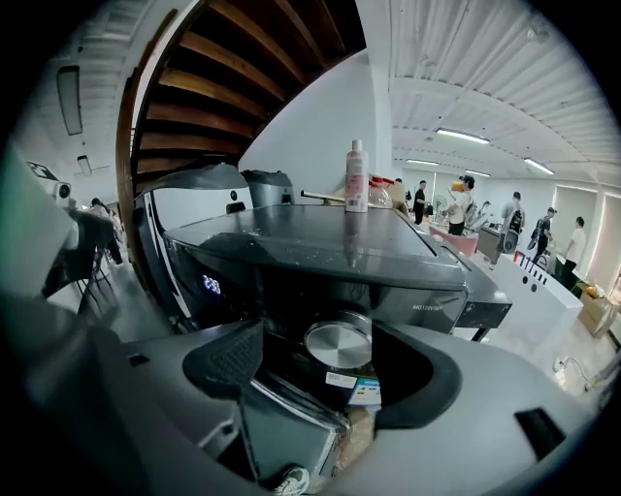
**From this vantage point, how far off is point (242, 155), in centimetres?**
About 157.4 centimetres from the camera.

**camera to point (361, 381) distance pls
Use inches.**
Approximately 5.7 inches.

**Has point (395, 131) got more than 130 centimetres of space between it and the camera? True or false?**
True

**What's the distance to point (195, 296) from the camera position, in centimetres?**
Roughly 24.2 centimetres from the viewpoint.

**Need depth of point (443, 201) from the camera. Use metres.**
Close to 4.191 metres.

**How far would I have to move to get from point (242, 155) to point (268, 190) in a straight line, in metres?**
roughly 0.999 metres

